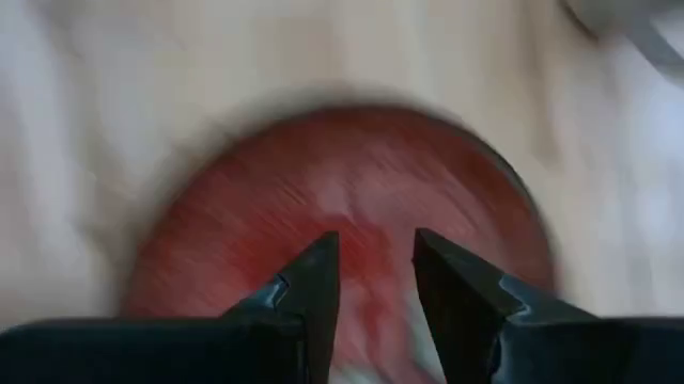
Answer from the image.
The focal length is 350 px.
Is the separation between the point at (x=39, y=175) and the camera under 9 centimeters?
No
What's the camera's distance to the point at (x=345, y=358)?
17.6 centimeters
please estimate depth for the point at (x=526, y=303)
6.0 centimeters
